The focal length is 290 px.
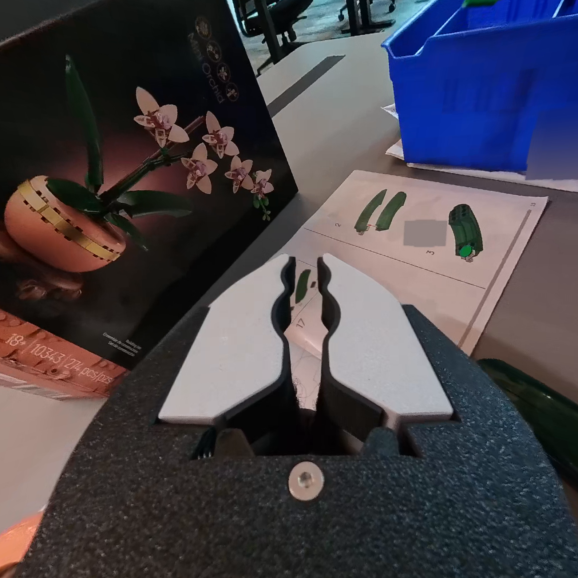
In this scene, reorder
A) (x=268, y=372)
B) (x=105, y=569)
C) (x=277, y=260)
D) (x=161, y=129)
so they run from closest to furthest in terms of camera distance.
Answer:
1. (x=105, y=569)
2. (x=268, y=372)
3. (x=277, y=260)
4. (x=161, y=129)

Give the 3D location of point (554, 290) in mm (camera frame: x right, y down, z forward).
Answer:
(165, 0, 172)

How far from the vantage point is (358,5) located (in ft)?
8.471

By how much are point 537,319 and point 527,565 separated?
17.2 cm

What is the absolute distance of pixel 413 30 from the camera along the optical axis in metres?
0.230

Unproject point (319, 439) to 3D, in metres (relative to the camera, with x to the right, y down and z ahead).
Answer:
(0.019, 0.084, 0.170)

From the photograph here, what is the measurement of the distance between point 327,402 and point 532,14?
434mm

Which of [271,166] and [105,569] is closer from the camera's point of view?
[105,569]

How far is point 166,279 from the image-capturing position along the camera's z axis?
9.61 inches

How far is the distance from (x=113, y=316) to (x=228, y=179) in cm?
14.0

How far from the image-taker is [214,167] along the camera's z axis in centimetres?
23.7

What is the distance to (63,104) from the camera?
0.531 ft

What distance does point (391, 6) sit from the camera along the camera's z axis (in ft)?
8.803

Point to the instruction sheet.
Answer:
[430,230]

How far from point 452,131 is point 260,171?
0.553ft

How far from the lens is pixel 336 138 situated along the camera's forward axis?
36.6 centimetres

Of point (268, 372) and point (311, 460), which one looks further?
point (268, 372)

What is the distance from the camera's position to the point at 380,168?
0.983 ft
